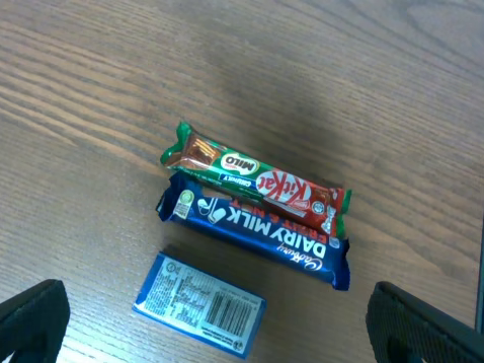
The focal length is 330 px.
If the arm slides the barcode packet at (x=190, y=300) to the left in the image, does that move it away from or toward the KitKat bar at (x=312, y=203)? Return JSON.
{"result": "away from"}
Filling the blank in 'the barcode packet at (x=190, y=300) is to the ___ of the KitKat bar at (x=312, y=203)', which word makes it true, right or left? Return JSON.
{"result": "left"}
